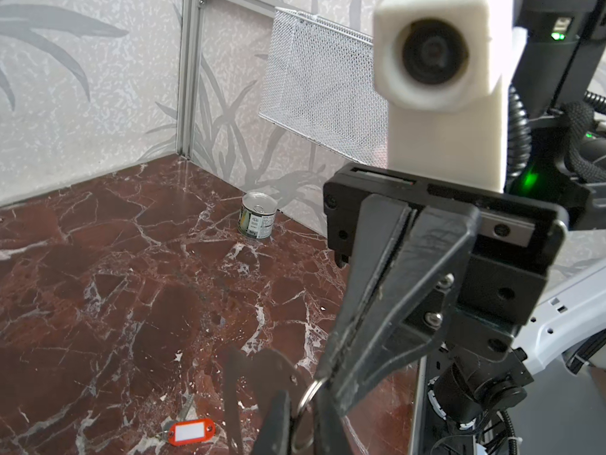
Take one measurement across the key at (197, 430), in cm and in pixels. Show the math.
Physical span ≈ 5.0 cm
Opposite edges: (168, 435), (216, 428)
Apparent span = √((216 − 168)² + (435 − 428)²) = 49 px
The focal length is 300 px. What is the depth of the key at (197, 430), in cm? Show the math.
Distance = focal length × physical span / apparent span = 300 × 5.0 / 49 = 30.6 cm
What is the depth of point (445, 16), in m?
0.084
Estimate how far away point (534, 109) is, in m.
0.157
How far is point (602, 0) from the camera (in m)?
0.139
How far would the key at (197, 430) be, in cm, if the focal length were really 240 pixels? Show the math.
Distance = focal length × physical span / apparent span = 240 × 5.0 / 49 = 24.5 cm
